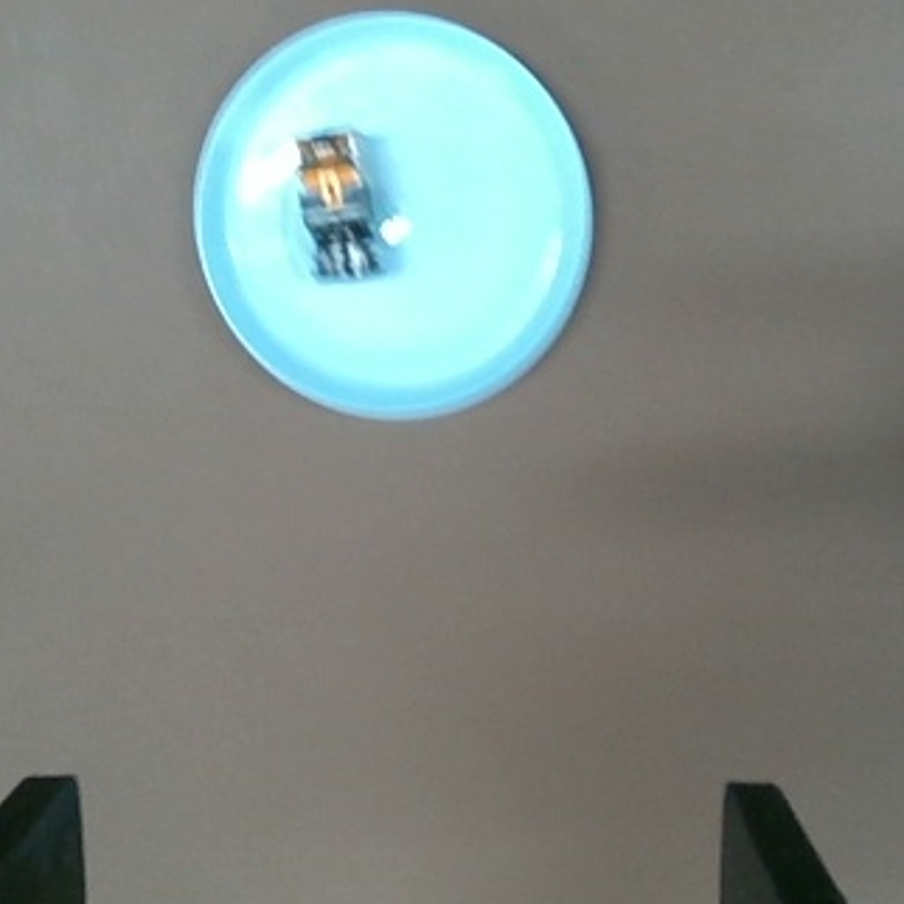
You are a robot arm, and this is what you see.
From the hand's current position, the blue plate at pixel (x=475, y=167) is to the right.
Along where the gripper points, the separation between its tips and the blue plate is 0.365 m.
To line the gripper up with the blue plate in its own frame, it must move 0.155 m up.
